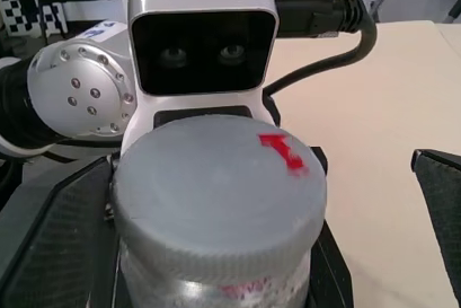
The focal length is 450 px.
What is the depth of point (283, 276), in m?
0.083
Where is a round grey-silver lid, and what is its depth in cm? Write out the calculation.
Position in the image: (219, 195)
Endpoints: (115, 199), (326, 199)
Size in the image = 326 - 115 = 211 px
Real size ≈ 4.1 cm
Depth = focal length × real size / size in the image = 450 × 4.1 / 211 = 8.7 cm
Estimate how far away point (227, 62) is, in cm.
12.9
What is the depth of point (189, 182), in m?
0.086
